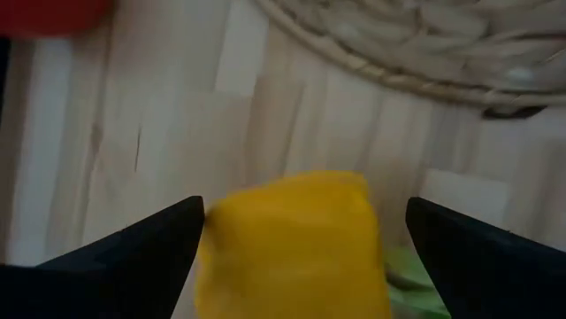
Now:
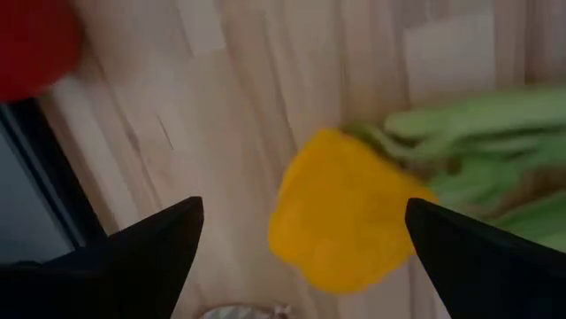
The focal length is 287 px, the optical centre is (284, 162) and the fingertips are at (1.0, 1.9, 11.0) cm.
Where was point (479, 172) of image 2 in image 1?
out of view
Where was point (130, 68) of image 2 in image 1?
[140, 66]
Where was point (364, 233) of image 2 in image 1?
out of view
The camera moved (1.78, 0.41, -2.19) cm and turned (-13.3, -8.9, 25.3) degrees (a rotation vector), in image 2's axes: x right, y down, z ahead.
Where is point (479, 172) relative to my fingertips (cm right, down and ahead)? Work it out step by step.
Match in image 1: out of view, so can't triangulate
Depth ≈ 14.3 cm
Right of the camera = (x - centre x) * depth / focal length = (479 - 284) * 14.3 / 287 = 9.7 cm
Down from the camera = (y - centre y) * depth / focal length = (172 - 162) * 14.3 / 287 = 0.5 cm
Offset = (right, down, depth) - fingertips = (9.7, 0.5, 14.3) - (1.0, 1.9, 11.0) = (8.7, -1.4, 3.3) cm
Between the fingers? no
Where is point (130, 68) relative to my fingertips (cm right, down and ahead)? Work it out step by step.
Match in image 1: (140, 66)
Lens distortion: small
With the camera's turn undone = (140, 66) rotated by (13.3, 8.9, -25.3) degrees = (141, 62)
Disparity in x = 141 - 130 = 11 px
Pixels from centre = 141 - 284 = -143 px
Depth = (focal length * move right - pixels from centre * move ahead) / disparity = (287 * 1.78 - (-143) * (-2.19)) / 11 = (510.86 - 313.17) / 11 = 197.69 / 11 = 18.0 cm
Right of the camera = (x - centre x) * depth / focal length = (130 - 284) * 18.0 / 287 = -9.7 cm
Down from the camera = (y - centre y) * depth / focal length = (68 - 162) * 18.0 / 287 = -5.9 cm
Offset = (right, down, depth) - fingertips = (-9.7, -5.9, 18.0) - (1.0, 1.9, 11.0) = (-10.7, -7.8, 7.0) cm
Between the fingers? no
